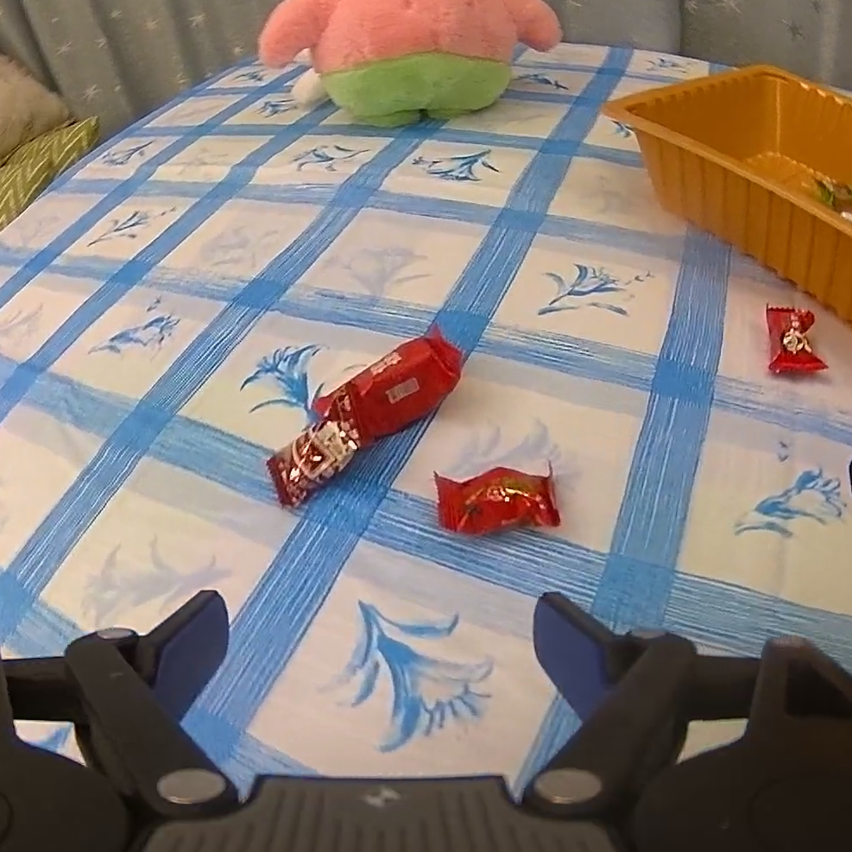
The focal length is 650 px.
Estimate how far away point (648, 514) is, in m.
0.230
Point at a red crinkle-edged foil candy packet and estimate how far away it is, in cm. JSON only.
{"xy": [400, 388], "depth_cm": 26.3}
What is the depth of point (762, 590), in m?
0.199
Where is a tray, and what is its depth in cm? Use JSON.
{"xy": [746, 130], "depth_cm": 37.5}
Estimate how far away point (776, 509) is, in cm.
21.9
